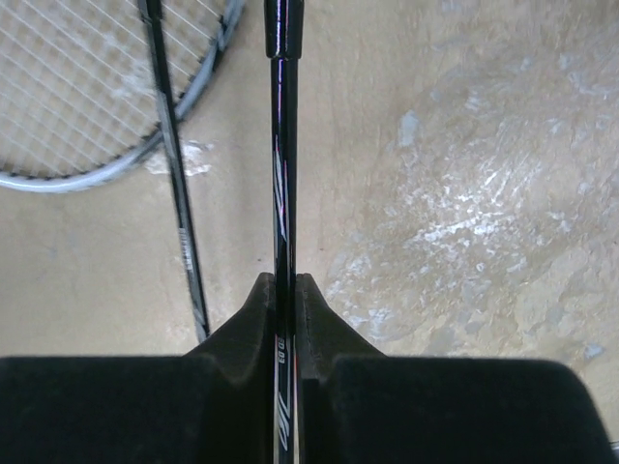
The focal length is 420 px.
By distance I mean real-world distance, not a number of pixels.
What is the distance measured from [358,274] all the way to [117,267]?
133mm

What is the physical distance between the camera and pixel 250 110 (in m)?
0.20

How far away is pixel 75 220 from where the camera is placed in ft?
0.73

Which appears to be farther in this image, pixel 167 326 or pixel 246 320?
pixel 167 326

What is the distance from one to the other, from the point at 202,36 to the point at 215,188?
0.07m

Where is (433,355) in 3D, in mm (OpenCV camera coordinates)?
(66, 66, 227)

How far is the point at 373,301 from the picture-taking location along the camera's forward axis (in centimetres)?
22.1

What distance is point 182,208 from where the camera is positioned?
21.4cm

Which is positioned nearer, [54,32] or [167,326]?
[54,32]

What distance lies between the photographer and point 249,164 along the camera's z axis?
0.20 metres

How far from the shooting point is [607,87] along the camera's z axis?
0.18 m

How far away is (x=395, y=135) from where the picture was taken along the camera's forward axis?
0.636 ft

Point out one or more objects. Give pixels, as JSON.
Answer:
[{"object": "racket", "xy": [283, 185]}]

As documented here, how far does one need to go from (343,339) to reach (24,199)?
21.5 centimetres

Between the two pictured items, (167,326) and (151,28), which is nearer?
(151,28)

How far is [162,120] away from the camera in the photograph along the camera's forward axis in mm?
198

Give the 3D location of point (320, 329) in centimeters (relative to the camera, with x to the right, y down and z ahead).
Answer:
(0.2, 2.2, 9.3)

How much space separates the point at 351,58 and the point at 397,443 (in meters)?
0.18
